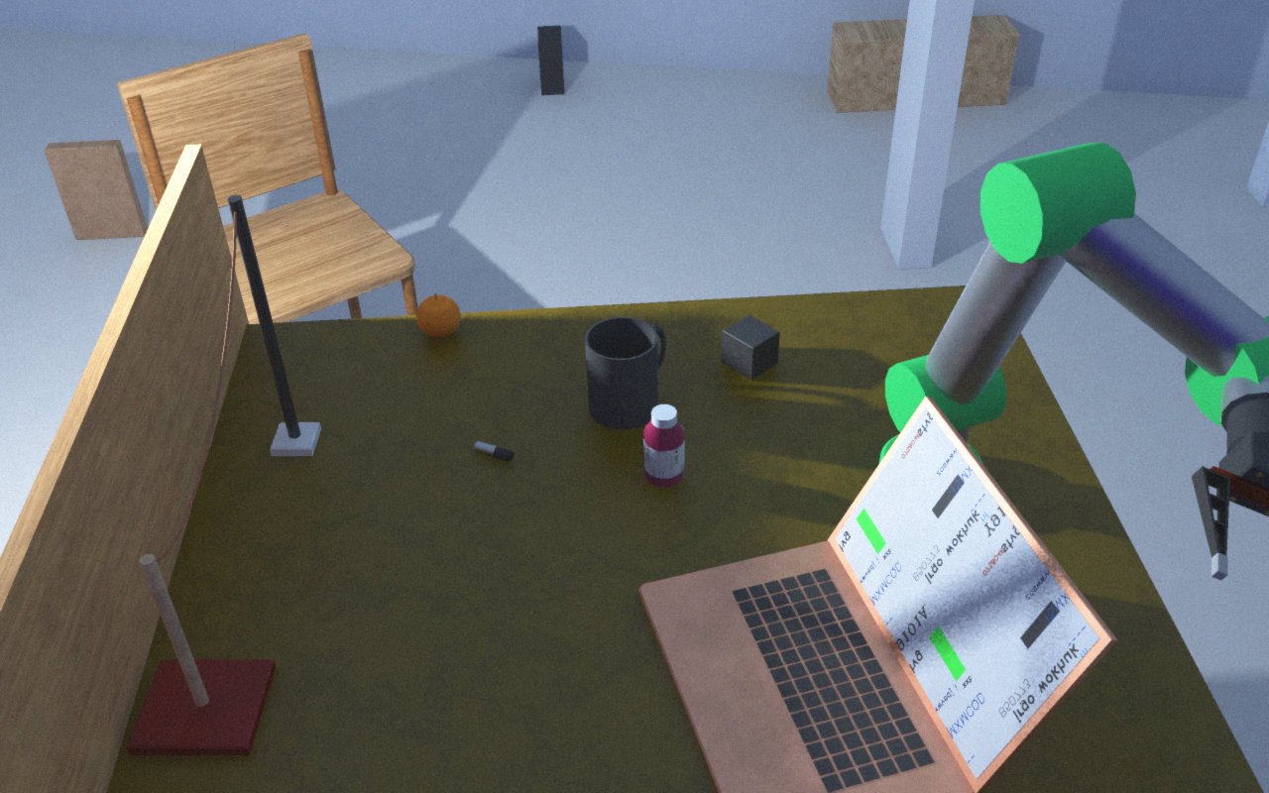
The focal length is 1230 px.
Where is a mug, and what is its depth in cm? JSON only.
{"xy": [627, 380], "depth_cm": 153.6}
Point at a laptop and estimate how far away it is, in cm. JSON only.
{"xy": [881, 637], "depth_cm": 130.1}
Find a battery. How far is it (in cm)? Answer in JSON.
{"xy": [494, 451], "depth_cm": 154.0}
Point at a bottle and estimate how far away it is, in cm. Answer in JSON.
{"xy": [664, 447], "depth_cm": 146.1}
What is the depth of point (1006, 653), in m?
1.153
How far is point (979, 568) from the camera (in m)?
1.203
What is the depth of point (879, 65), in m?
4.130
